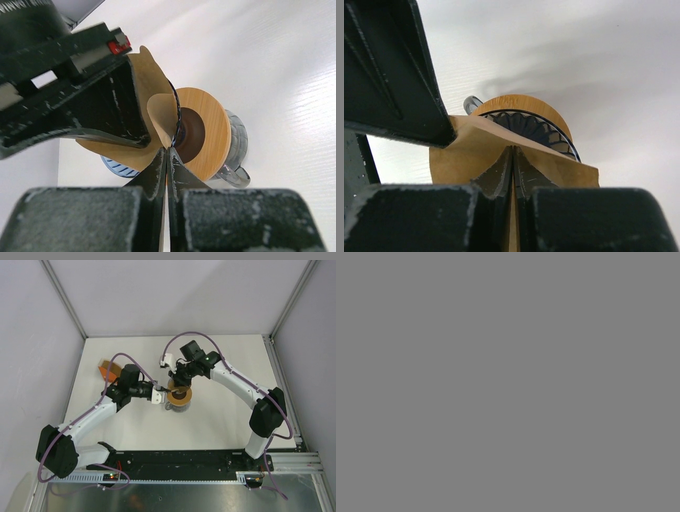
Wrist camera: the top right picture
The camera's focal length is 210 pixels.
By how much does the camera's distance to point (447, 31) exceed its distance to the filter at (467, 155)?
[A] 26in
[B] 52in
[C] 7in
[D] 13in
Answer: [C]
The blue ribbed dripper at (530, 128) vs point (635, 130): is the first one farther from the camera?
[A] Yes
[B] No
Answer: [B]
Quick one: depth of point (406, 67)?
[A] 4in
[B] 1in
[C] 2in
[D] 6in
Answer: [A]
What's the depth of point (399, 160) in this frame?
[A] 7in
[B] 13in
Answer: [B]
